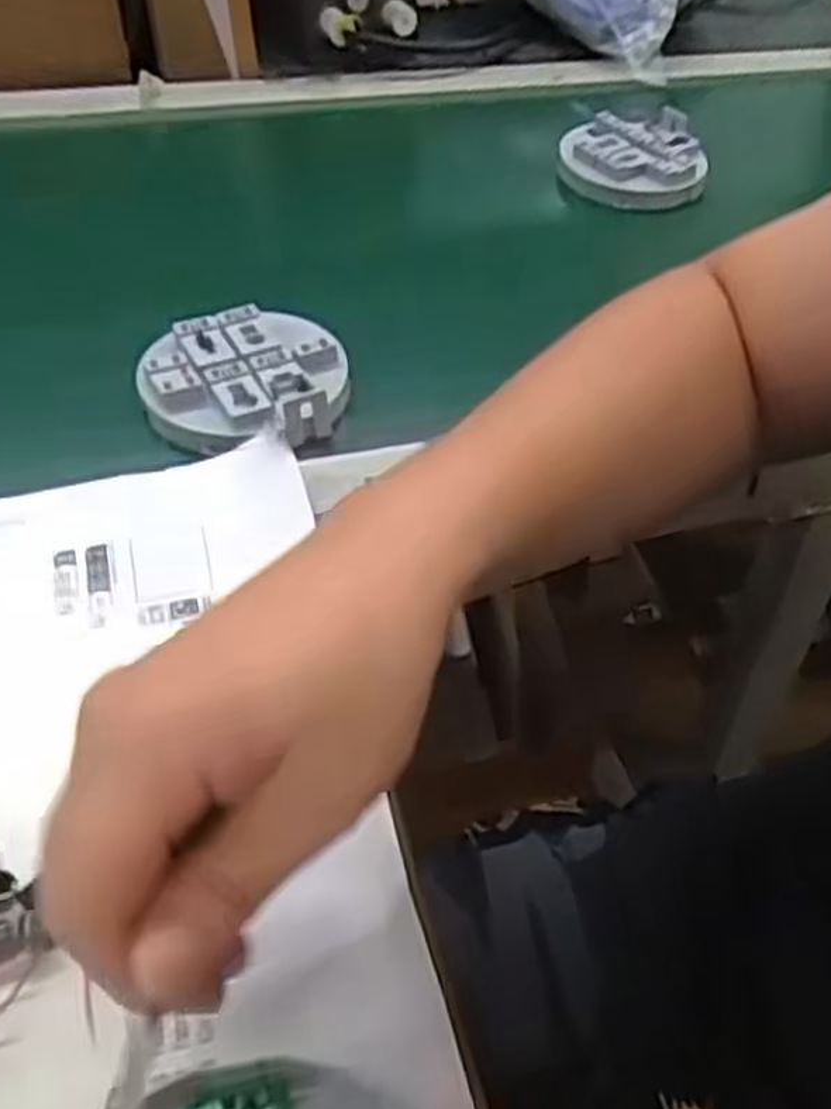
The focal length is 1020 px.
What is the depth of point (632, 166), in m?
0.70
